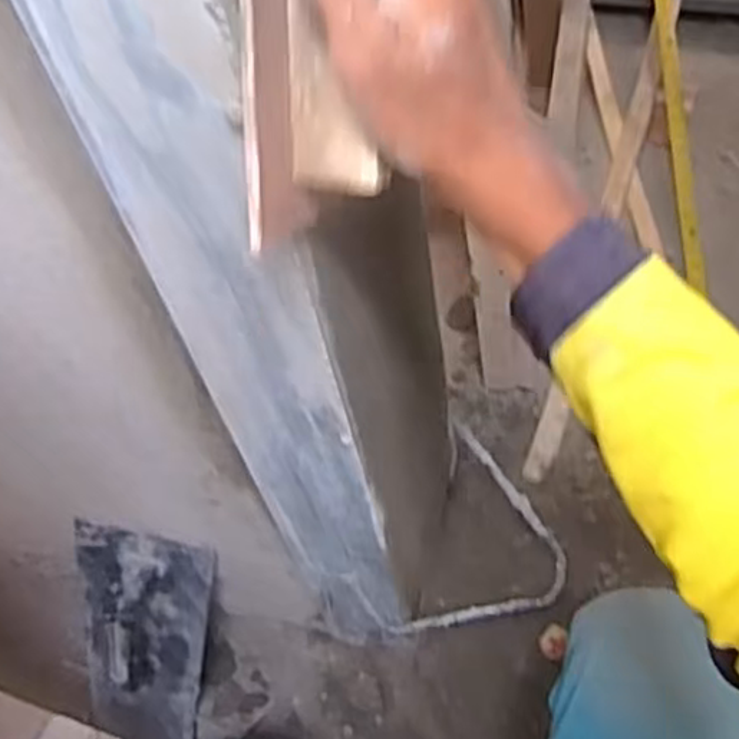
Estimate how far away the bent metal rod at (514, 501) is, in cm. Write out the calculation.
Endpoints: (460, 419), (460, 626)
Physical span ~ 18.4 cm
Span in the image = 626 - 419 = 207 px
Focal length ~ 950 px
Depth = focal length * physical span / span in the image = 950 * 18.4 / 207 = 84.4 cm
